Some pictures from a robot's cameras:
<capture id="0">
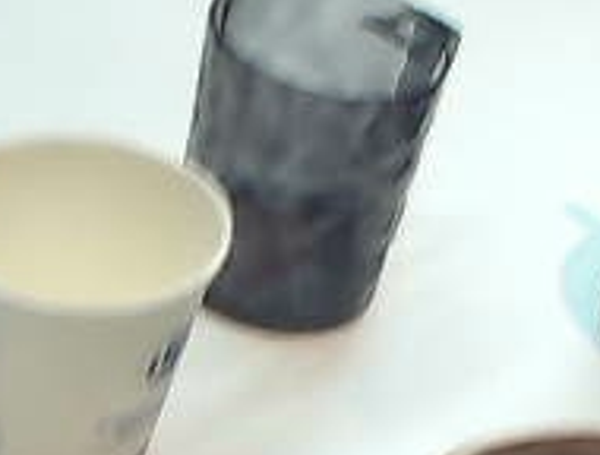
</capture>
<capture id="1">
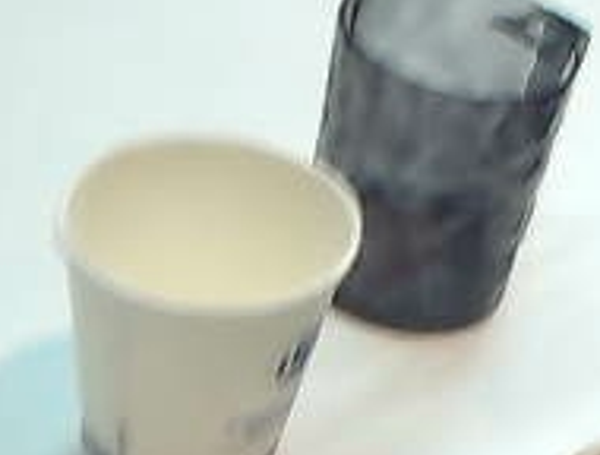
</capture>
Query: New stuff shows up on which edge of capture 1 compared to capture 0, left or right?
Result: left
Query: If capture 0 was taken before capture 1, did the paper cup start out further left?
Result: yes
